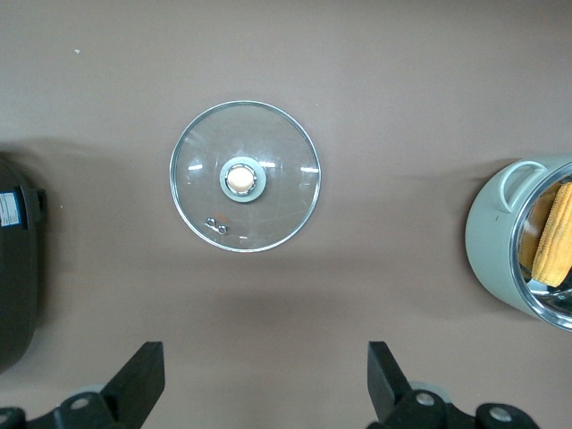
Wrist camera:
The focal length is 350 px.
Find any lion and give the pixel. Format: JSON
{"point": null}
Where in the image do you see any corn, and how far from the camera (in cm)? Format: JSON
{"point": [554, 236], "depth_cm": 48.8}
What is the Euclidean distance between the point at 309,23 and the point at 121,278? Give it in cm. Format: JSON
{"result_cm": 50.8}
